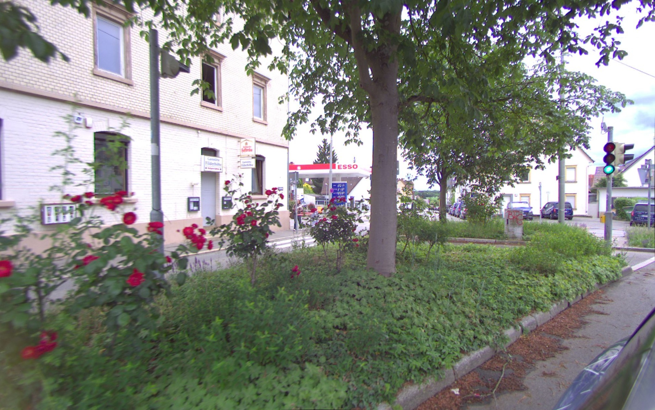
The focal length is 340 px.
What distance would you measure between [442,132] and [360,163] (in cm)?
2974

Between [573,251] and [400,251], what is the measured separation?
3.16 m

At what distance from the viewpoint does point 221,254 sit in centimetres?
1034

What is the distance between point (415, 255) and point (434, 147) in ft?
8.33

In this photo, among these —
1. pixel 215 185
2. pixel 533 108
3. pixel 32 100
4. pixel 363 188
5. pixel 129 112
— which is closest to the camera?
pixel 533 108

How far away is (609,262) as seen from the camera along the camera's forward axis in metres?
6.29

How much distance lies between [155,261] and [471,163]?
1157 centimetres

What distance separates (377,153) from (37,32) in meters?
3.40

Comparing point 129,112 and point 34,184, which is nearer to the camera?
point 34,184

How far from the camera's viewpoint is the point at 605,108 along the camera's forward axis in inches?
282

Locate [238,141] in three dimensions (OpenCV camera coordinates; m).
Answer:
(-3.72, -2.54, 14.94)

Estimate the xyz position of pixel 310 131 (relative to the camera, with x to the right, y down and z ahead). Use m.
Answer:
(-0.27, -1.44, 7.24)

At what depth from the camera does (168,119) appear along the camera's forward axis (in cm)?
1161

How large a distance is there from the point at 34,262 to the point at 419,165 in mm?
13384

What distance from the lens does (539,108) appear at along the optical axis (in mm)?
6180

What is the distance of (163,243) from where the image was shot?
4.37 m

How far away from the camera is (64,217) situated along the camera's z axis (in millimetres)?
8802

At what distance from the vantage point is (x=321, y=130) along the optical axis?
702cm

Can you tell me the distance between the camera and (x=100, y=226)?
2.17m

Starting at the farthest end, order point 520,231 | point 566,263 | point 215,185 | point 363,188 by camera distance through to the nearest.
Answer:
point 363,188 > point 215,185 > point 520,231 > point 566,263

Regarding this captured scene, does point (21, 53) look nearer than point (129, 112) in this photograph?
Yes

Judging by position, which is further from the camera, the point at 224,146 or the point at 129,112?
the point at 224,146

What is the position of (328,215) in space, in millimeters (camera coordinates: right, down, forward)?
(84, 240, 5839)
